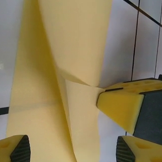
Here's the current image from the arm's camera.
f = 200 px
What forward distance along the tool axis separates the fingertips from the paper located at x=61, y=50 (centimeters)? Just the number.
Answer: 6.3
